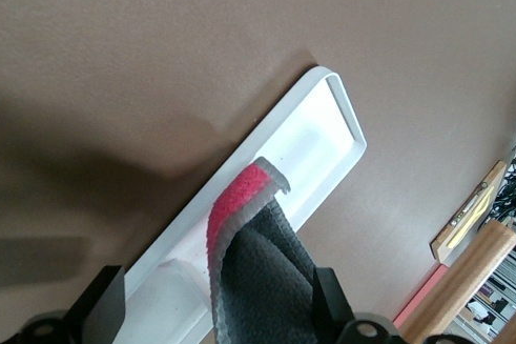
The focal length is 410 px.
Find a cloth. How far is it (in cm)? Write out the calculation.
Pixel: (261, 267)
Endpoints: (210, 272), (313, 264)
Span in the image = √((313 - 210)² + (272 - 264)²) = 103 px
True span ≈ 4.0 cm
Distance = focal length · true span / span in the image = 410 · 4.0 / 103 = 15.9 cm
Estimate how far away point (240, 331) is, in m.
0.135
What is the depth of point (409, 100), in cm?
30.1
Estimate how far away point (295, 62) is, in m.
0.180
